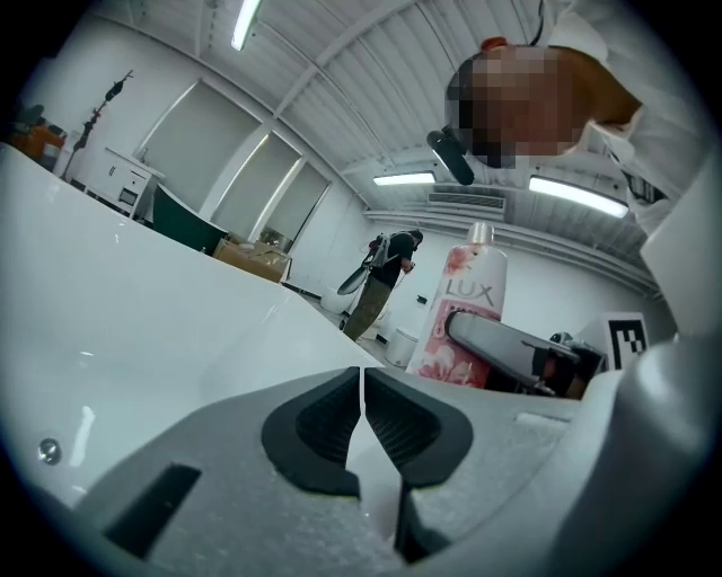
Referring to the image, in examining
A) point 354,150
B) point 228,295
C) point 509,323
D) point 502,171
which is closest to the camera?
point 228,295

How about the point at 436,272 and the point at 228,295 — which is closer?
the point at 228,295

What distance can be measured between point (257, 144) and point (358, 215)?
109.56 inches

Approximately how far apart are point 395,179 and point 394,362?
2880mm

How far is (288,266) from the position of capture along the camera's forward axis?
202.8 cm

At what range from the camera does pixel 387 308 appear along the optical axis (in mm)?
3138

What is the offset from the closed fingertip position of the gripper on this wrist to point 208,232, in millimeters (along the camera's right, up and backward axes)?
(-2174, 800, -1749)

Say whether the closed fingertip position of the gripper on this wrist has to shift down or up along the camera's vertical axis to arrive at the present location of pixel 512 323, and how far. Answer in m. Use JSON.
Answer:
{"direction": "down", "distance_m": 0.535}

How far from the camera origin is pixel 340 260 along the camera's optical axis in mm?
4297

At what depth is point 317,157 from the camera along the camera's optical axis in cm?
311.5

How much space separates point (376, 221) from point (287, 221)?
2312mm

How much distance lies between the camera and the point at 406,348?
2220 millimetres

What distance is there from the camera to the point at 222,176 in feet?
7.23

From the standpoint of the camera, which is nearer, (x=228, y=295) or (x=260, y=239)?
(x=228, y=295)

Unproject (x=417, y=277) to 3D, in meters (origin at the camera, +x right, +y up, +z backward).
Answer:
(1.109, 0.149, -3.234)

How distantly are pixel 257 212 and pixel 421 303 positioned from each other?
361.2 cm

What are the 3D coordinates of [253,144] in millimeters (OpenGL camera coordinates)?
(-2011, 2622, -2288)

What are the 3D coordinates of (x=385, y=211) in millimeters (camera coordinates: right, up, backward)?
(551, 1721, -3728)

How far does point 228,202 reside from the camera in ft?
8.09

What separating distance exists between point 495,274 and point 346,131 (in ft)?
11.11

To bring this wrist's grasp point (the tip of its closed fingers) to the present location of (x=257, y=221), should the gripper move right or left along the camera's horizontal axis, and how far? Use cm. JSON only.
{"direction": "left", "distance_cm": 204.8}

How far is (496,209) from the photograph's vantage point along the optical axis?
1.98 meters

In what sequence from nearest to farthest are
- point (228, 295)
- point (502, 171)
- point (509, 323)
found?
point (228, 295) < point (502, 171) < point (509, 323)

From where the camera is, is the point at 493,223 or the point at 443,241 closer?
the point at 493,223

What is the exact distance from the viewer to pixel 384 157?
2207 mm

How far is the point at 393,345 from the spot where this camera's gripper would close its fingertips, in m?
2.38

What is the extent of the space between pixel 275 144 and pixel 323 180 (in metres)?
1.27
